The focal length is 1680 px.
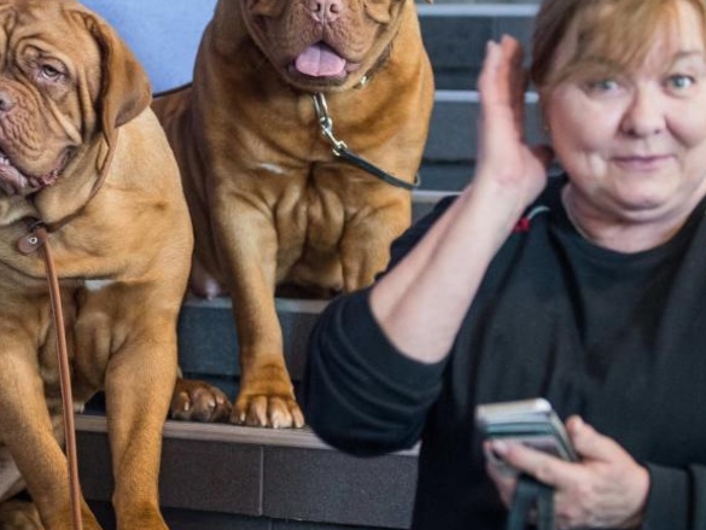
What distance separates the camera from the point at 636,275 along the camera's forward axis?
5.96ft

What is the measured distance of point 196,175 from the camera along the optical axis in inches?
138

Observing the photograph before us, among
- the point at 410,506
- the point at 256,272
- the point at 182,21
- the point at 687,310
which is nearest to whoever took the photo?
the point at 687,310

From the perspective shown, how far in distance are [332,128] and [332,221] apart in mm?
229

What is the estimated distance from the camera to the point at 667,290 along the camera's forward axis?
178cm

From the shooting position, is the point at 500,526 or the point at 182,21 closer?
the point at 500,526

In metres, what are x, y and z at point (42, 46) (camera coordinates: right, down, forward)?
(-0.51, -0.36, 2.74)

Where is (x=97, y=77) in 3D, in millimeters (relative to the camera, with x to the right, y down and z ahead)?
(-427, -312, 2802)

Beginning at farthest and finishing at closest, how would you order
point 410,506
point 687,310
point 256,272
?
point 256,272, point 410,506, point 687,310

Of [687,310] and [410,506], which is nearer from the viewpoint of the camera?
[687,310]

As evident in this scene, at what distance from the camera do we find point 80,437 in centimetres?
323

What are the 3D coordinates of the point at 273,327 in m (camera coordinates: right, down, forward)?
(-0.16, 0.12, 3.27)

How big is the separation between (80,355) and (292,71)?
66cm

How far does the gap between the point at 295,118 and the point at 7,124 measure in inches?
29.2

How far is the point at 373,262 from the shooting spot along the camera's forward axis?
11.3 feet

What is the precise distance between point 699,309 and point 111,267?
53.6 inches

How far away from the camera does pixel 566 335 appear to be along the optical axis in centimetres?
180

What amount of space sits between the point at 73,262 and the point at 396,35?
860mm

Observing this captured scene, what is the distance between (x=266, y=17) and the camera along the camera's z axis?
3167 millimetres

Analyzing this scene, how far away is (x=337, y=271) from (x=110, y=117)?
945 millimetres

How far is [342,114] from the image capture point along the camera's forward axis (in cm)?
328

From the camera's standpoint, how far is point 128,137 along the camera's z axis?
2.97 meters

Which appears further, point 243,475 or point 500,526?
point 243,475
